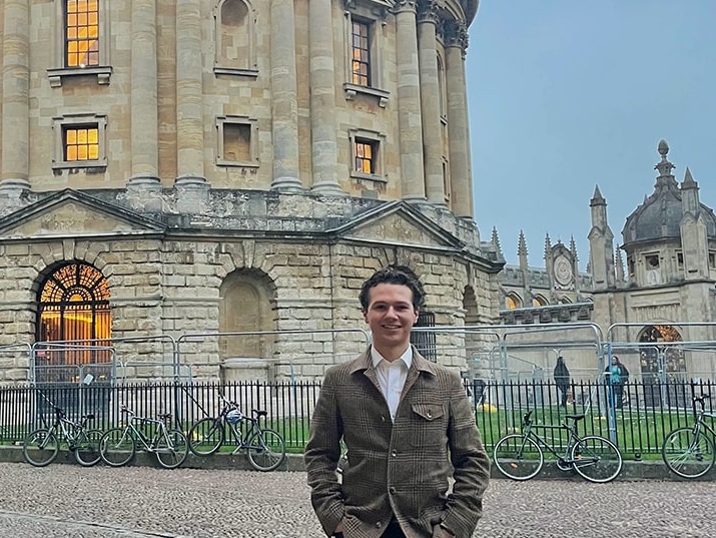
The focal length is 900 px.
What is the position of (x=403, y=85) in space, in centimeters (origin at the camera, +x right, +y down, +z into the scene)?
(179, -729, 3565)

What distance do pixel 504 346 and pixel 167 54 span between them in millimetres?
17422

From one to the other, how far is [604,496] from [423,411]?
32.6 ft

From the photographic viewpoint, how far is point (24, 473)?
17.3 meters

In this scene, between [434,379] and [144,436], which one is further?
[144,436]

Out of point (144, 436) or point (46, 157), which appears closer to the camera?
point (144, 436)

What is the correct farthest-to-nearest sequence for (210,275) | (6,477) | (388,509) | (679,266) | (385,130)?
1. (679,266)
2. (385,130)
3. (210,275)
4. (6,477)
5. (388,509)

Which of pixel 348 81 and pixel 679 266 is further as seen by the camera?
pixel 679 266

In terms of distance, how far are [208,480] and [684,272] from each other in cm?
3162

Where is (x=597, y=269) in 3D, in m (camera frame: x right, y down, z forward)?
(11.71, 0.00, 43.89)

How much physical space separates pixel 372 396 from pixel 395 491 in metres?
0.49

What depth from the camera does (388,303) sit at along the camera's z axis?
4.61m

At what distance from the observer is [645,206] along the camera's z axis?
45.5 meters

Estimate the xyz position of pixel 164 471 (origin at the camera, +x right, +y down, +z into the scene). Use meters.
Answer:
(-3.75, 3.92, 17.38)

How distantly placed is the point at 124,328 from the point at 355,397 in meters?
25.1

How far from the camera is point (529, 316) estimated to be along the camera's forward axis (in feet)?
166

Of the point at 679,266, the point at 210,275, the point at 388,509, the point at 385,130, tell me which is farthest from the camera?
the point at 679,266

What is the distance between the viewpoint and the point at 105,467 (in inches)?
712

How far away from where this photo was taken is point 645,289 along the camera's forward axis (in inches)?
1687

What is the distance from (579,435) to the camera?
53.2ft

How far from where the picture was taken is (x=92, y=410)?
19.2 meters

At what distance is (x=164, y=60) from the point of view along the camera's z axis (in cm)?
3182

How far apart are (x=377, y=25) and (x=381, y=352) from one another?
32.7 meters
